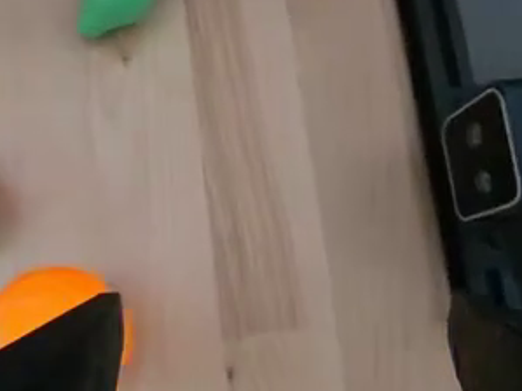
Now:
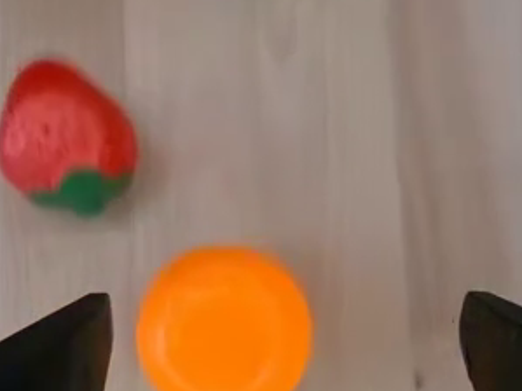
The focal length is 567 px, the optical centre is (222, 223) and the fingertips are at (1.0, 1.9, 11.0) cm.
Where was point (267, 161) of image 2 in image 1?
[101, 201]
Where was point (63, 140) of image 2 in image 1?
out of view
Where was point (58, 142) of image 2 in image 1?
out of view
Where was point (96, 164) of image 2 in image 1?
out of view
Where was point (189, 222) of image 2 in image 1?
[37, 254]
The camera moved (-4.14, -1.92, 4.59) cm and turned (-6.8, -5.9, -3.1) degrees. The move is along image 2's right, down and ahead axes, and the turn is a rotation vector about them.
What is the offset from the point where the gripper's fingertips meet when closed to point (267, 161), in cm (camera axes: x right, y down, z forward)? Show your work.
Match in image 1: (101, 201)
Lens distortion: small
With the camera's turn undone = (101, 201) rotated by (6.8, 5.9, 3.1) degrees = (163, 129)
Shift in x = 163 − 267 = -104 px
Pixels from centre = 163 − 222 = -59 px
Depth = (focal length × move right − pixels from centre × move ahead) / shift = (567 × (-4.14) − (-59) × 4.59) / (-104) = (-2347.38 − (-270.81)) / (-104) = -2076.57 / (-104) = 20.0 cm
Right of the camera = (x − centre x) × depth / focal length = (267 − 222) × 20.0 / 567 = 1.6 cm
Down from the camera = (y − centre y) × depth / focal length = (161 − 223) × 20.0 / 567 = -2.2 cm
Offset = (right, down, depth) − fingertips = (1.6, -2.2, 20.0) − (1.0, 1.9, 11.0) = (0.6, -4.1, 9.0) cm
Would closing now pinch that exact spot? no
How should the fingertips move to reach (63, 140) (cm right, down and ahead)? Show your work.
Match in image 1: out of view, so can't triangulate
Estimated depth ≈ 16.2 cm
Right of the camera = (x − centre x) × depth / focal length = (63 − 222) × 16.2 / 567 = -4.5 cm
Down from the camera = (y − centre y) × depth / focal length = (140 − 223) × 16.2 / 567 = -2.4 cm
Offset = (right, down, depth) − fingertips = (-4.5, -2.4, 16.2) − (1.0, 1.9, 11.0) = (-5.5, -4.3, 5.2) cm
Would closing now pinch that exact spot? no
